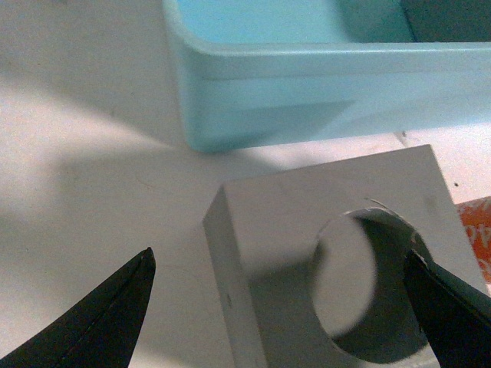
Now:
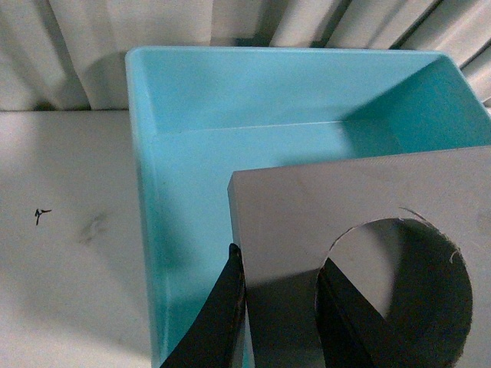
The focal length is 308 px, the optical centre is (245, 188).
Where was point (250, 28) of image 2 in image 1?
out of view
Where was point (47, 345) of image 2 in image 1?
[27, 107]
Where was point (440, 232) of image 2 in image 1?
moved
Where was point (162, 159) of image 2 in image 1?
out of view
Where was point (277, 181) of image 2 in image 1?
moved
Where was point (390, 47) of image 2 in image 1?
out of view
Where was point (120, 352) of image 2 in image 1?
[120, 124]
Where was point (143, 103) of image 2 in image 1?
out of view
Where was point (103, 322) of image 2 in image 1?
[97, 91]
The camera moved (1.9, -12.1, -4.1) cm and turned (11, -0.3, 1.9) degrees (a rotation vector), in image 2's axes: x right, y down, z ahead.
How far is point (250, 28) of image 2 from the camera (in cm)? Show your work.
In image 1: out of view, so can't triangulate
Depth: about 26.0 cm
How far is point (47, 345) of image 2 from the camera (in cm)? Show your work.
In image 1: (27, 107)
Lens distortion: small
Without the rotation = (27, 107) rotated by (-11, 0.3, -1.9) degrees = (34, 175)
Disparity in y = 175 - 345 = -170 px
Pixels from centre = 175 - 188 = -13 px
Depth = (focal length * move down - pixels from centre * move ahead) / disparity = (308 * (-12.1) - (-13) * (-4.1)) / (-170) = (-3726.8 - 53.3) / (-170) = -3780.1 / (-170) = 22.2 cm
